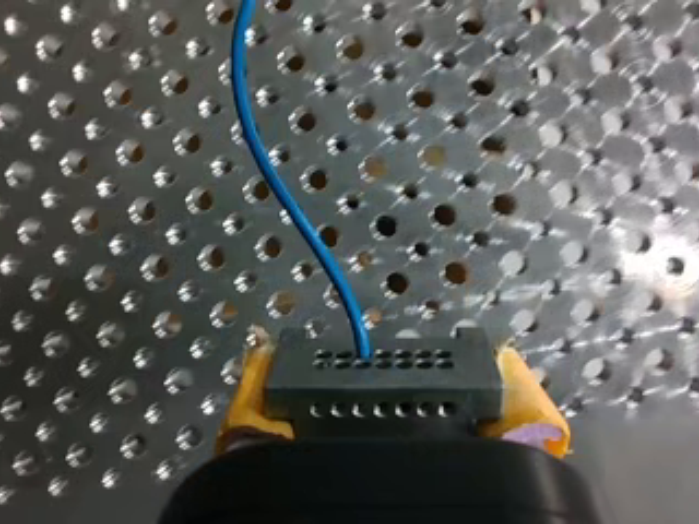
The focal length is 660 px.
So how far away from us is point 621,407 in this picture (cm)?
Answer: 21.3 cm
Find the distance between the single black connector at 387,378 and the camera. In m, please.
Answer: 0.111 m
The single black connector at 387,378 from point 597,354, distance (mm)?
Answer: 128 mm
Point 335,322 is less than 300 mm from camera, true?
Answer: yes
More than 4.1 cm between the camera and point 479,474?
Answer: yes
